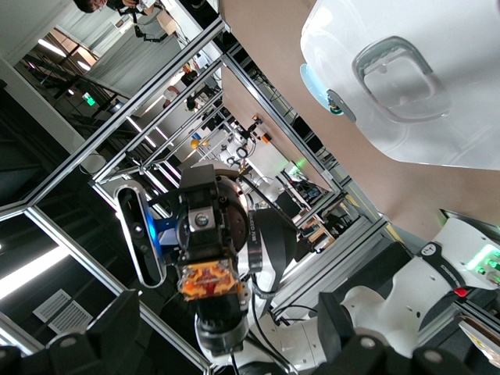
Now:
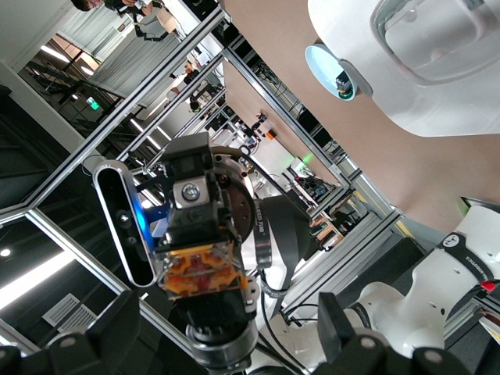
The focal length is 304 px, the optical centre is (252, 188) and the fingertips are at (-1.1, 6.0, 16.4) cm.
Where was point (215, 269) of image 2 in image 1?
[219, 278]
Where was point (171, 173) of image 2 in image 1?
[185, 203]
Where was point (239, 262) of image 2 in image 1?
[236, 273]
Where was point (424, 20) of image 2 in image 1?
[392, 74]
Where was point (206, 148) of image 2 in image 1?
[212, 182]
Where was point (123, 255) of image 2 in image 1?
[135, 260]
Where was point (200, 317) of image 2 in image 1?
[207, 313]
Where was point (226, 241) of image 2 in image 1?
[228, 258]
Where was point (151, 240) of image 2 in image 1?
[159, 247]
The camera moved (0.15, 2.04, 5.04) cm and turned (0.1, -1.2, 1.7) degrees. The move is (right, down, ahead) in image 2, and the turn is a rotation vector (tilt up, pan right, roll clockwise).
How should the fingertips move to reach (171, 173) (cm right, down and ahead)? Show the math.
Match in image 1: (185, 203)
Lens distortion: small
Without the rotation = (185, 203) rotated by (-0.1, 1.2, -1.7) degrees = (192, 205)
Shift in y = 205 - 173 = 32 px
Pixels from centre = 205 - 188 = 17 px
Depth = (focal length × move down - pixels from centre × move ahead) / shift = (304 × 2.04 - 17 × 5.04) / 32 = (620.16 - 85.68) / 32 = 534.48 / 32 = 16.7 cm
Right of the camera = (x - centre x) × depth / focal length = (171 - 252) × 16.7 / 304 = -4.4 cm
Down from the camera = (y - centre y) × depth / focal length = (173 - 188) × 16.7 / 304 = -0.8 cm
From the fingertips = (right, down, depth) - fingertips = (-4.4, -0.8, 16.7) - (-1.1, 6.0, 16.4) = (-3.3, -6.8, 0.3) cm
Between the fingers? no
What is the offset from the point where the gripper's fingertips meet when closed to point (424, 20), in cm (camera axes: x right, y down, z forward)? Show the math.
Match in image 1: (392, 74)
Lens distortion: small
Without the rotation = (392, 74) rotated by (-0.1, 1.2, -1.7) degrees = (396, 69)
Shift in y = 69 - 20 = 49 px
Pixels from centre = 69 - 188 = -119 px
Depth = (focal length × move down - pixels from centre × move ahead) / shift = (304 × 2.04 - (-119) × 5.04) / 49 = (620.16 - (-599.76)) / 49 = 1219.92 / 49 = 24.9 cm
Right of the camera ≈ 14.4 cm
Down from the camera ≈ -14.0 cm
From the fingertips = (right, down, depth) - fingertips = (14.4, -14.0, 24.9) - (-1.1, 6.0, 16.4) = (15.5, -20.0, 8.5) cm
Between the fingers? no
